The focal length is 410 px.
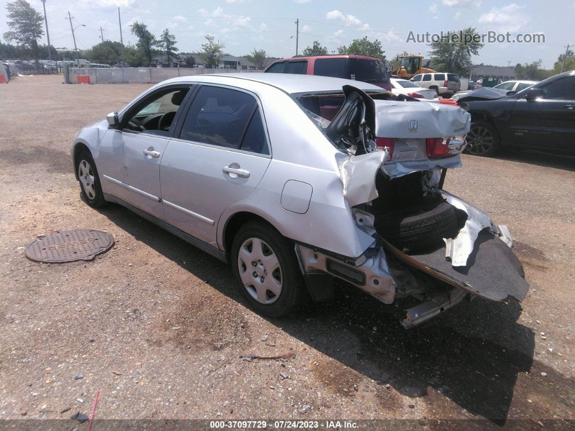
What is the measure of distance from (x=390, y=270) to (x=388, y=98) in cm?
184

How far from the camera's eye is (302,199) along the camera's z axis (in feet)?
8.73

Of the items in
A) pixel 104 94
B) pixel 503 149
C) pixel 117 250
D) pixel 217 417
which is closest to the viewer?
pixel 217 417

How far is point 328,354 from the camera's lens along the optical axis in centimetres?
281

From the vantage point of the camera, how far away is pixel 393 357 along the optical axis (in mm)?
2795

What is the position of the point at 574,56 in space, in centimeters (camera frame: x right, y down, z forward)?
(5121, -2839, 7350)

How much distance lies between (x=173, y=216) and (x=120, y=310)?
98 centimetres

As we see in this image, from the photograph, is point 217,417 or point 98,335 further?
point 98,335

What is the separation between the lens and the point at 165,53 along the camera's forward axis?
255 feet

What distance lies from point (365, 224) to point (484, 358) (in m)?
1.31

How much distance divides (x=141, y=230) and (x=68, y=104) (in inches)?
564

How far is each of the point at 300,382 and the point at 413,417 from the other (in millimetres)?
681

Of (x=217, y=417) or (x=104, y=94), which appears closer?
(x=217, y=417)

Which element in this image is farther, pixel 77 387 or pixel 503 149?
pixel 503 149

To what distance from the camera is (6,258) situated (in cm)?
395

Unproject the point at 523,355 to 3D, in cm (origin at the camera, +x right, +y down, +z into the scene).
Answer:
(166, 98, 288)

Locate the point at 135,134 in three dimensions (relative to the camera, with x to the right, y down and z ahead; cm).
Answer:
(-155, -83, 421)

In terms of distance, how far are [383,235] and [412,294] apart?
17.0 inches

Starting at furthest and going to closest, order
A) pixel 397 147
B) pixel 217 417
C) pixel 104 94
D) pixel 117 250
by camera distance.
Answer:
1. pixel 104 94
2. pixel 117 250
3. pixel 397 147
4. pixel 217 417

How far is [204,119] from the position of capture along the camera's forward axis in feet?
11.7

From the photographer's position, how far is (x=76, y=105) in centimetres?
1608

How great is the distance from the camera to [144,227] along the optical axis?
4.85m

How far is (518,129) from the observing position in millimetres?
8406
